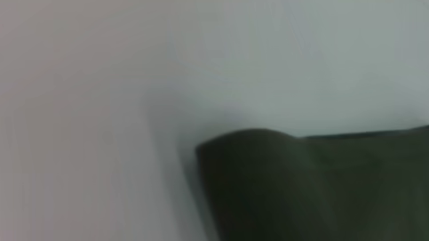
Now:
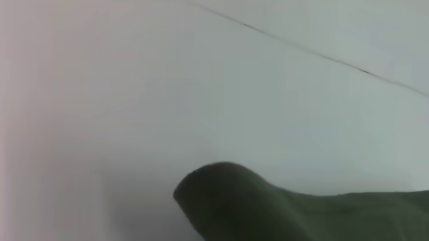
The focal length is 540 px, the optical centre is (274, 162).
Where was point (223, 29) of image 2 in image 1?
out of view
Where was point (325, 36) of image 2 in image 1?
out of view
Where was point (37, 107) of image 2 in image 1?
out of view
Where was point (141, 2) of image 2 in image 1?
out of view
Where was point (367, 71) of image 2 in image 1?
out of view
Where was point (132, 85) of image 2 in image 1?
out of view
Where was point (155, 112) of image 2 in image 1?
out of view
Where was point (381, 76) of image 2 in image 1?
out of view
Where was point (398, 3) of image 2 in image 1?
out of view
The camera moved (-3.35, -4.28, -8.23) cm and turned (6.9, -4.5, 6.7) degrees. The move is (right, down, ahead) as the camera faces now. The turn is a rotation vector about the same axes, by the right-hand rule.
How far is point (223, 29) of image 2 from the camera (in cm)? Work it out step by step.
In image 1: out of view, so can't triangulate
Estimated depth ≈ 36.5 cm
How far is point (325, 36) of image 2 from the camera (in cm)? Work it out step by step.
In image 1: out of view, so can't triangulate
Estimated depth ≈ 46.5 cm
